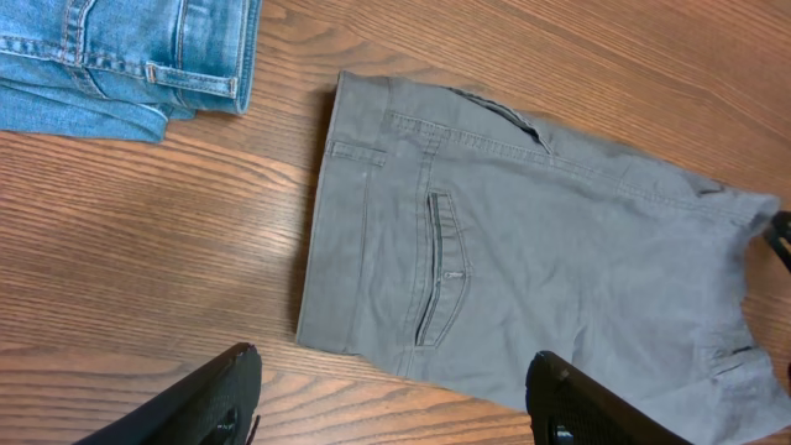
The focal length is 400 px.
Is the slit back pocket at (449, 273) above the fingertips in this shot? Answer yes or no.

Yes.

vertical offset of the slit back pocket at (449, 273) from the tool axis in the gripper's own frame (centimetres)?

Move the gripper 11.8 centimetres down.

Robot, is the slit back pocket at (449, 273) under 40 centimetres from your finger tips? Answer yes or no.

Yes

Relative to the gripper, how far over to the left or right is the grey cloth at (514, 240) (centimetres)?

It's 11.0 centimetres right.

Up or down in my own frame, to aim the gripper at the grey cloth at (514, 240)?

It's down in the gripper's frame.

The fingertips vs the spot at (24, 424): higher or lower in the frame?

In the frame, the fingertips appear higher than the spot at (24, 424).

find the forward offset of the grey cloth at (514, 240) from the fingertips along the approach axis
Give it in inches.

Roughly 10.2 inches ahead of the tips.

